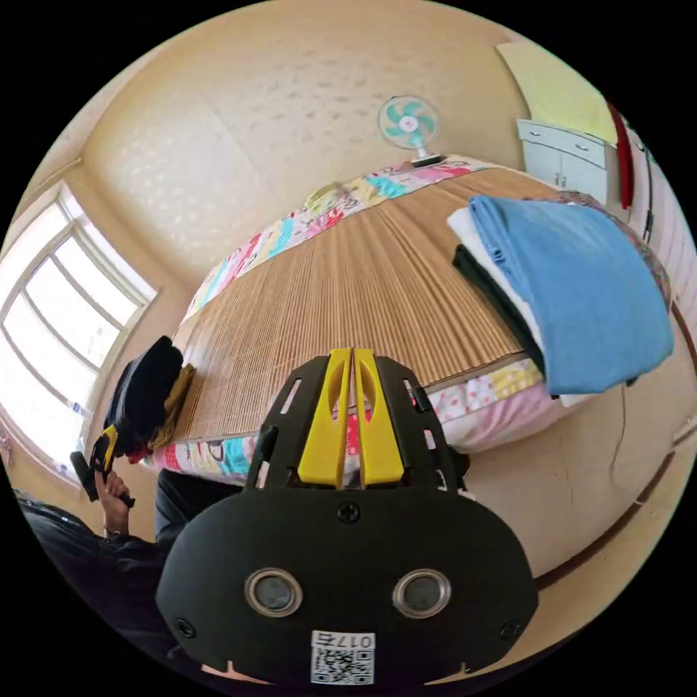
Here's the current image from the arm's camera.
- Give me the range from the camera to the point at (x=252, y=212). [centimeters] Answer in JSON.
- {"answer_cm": 113.2}
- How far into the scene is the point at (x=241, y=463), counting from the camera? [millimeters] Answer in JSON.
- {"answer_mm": 339}
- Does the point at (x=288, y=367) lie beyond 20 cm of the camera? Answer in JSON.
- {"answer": true}
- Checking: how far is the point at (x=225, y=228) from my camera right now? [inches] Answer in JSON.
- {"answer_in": 46.8}
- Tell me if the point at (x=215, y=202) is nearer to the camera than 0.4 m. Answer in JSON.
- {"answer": false}
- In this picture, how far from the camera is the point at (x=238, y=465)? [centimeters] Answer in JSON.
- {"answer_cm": 34.2}
